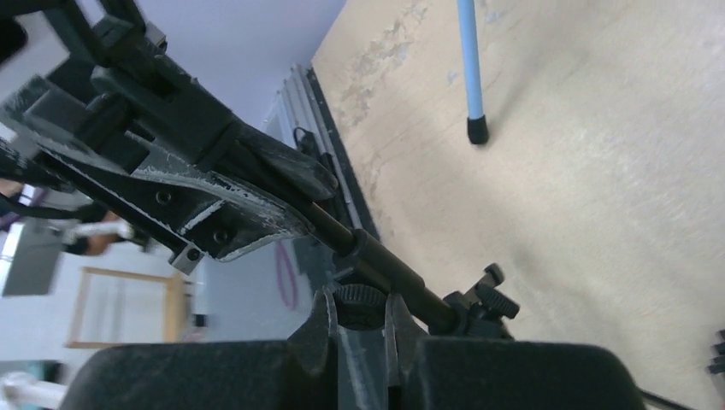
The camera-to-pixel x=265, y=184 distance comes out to 13 cm.
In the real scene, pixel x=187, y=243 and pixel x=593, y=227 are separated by 27 cm, point to point.
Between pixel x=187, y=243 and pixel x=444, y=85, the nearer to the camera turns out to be pixel x=187, y=243.
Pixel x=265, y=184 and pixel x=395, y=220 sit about 32 cm from each other.
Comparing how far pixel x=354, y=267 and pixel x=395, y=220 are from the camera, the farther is pixel x=395, y=220.
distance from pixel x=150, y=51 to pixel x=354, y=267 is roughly 9 cm
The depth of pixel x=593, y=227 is 27 cm.
